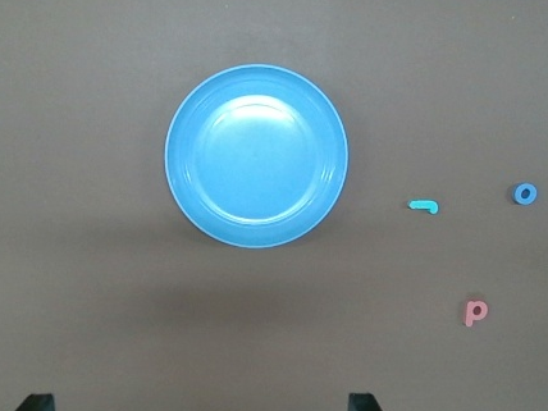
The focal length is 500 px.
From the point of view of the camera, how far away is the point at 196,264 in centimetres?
57.2

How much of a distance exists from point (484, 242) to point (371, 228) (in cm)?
13.5

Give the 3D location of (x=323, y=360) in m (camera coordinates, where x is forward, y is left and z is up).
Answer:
(0.604, -0.059, -0.188)

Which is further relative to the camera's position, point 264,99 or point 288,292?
point 288,292

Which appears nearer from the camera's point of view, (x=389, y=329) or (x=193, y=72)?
(x=193, y=72)

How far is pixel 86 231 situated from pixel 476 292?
1.529ft

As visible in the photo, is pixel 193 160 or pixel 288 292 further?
pixel 288 292

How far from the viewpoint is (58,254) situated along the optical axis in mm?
556

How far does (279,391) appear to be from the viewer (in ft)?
1.984

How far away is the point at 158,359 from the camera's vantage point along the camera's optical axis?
0.585 metres

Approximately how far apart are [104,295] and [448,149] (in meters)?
0.431

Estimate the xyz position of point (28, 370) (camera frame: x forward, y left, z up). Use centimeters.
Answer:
(57.3, 29.8, -20.1)

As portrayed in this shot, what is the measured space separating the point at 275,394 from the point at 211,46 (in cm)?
41.6

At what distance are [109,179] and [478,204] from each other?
16.69 inches

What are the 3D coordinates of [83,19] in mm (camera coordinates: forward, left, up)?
(521, 205, 200)

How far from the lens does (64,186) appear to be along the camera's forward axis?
1.789ft

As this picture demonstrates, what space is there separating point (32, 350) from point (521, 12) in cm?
67.8

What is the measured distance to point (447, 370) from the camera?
2.036ft

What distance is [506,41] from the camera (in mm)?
566

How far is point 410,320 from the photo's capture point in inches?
23.87

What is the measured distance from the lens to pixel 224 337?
588 mm
